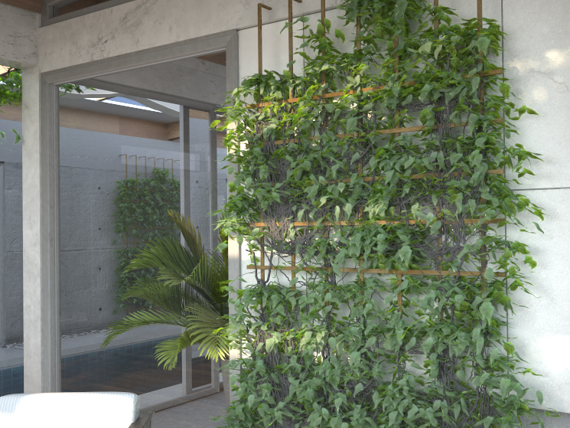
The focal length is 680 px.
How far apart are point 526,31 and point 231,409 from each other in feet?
7.79

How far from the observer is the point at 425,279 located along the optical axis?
3.01 metres

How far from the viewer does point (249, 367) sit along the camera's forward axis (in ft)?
11.5

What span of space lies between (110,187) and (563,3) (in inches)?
117

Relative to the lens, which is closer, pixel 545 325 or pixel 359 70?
pixel 545 325

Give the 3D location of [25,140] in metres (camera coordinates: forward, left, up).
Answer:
(4.99, 1.88, 0.53)

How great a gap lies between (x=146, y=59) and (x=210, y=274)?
1.41 metres

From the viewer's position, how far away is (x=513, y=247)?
280 cm

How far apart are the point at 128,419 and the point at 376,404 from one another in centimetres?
115

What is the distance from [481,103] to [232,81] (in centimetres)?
156

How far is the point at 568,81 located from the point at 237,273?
198 centimetres

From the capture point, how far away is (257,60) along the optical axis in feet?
12.4

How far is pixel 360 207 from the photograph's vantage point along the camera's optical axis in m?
3.23

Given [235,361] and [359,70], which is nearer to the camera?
[359,70]

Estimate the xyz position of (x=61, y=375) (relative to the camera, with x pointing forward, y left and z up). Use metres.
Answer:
(4.82, 1.57, -1.13)

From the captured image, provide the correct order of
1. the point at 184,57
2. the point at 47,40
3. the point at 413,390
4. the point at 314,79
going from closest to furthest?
the point at 413,390 → the point at 314,79 → the point at 184,57 → the point at 47,40

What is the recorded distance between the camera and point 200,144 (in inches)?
160

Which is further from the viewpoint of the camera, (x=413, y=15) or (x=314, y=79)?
(x=314, y=79)

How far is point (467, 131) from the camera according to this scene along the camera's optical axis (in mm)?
3053

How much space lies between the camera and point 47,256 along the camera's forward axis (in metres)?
4.86

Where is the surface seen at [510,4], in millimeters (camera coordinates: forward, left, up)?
(2944, -989, 918)

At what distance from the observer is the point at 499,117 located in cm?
282

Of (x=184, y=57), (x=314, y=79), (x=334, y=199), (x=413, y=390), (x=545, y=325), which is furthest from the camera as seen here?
(x=184, y=57)
